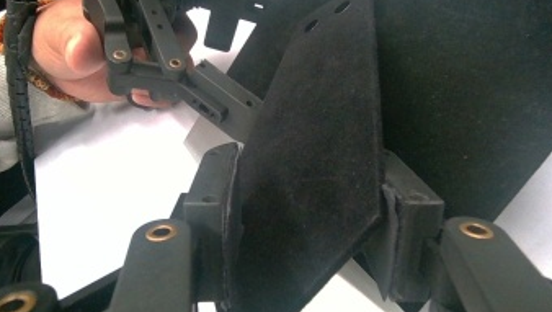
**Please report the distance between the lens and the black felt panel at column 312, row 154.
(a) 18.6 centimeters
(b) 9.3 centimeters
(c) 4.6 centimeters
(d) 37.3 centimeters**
b

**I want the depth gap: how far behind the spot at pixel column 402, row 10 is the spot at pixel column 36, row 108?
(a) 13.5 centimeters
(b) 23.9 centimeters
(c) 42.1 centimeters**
a

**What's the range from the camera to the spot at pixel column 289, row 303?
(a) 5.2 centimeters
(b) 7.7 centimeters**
b

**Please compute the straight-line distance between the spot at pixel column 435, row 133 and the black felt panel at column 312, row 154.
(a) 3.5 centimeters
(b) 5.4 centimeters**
a

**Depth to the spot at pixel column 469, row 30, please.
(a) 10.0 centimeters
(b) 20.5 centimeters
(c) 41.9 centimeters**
a

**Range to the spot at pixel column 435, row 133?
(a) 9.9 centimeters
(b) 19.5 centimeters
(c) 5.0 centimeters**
a

